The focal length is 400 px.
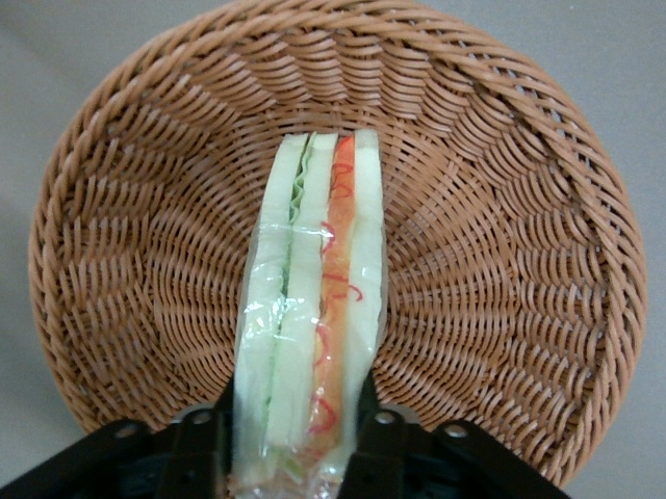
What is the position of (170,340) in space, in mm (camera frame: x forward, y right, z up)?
(249, -103, -53)

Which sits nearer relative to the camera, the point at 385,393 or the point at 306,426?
the point at 306,426

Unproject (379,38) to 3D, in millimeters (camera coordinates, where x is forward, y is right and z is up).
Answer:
(160, 17, 86)

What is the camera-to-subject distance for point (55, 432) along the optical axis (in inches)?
11.65

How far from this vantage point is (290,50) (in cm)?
17.1

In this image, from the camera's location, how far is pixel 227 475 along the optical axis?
121 mm

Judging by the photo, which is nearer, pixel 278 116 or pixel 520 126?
pixel 520 126

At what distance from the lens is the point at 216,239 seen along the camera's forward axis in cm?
22.9

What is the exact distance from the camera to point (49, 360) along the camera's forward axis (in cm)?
21.3

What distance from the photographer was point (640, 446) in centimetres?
25.2

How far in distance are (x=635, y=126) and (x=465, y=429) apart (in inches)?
7.46

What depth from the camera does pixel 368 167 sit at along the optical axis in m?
0.163

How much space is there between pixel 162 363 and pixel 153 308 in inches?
1.44

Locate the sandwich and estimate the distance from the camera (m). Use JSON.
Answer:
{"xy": [316, 300], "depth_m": 0.140}

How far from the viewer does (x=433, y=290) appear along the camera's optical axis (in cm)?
22.3

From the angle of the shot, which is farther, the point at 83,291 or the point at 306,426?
the point at 83,291

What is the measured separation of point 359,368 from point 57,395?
0.863 ft

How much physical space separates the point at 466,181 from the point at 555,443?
14.0 cm
